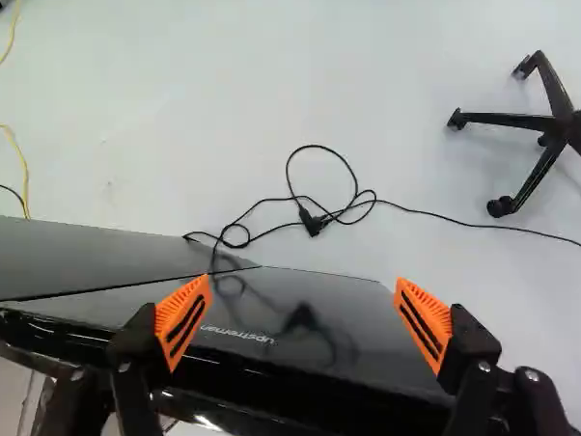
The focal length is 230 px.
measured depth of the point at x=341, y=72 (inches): 41
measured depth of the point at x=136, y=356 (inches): 4
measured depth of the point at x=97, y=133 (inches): 52
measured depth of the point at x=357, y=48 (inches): 41
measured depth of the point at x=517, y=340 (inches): 29
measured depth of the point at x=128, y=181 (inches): 48
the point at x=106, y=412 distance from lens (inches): 4
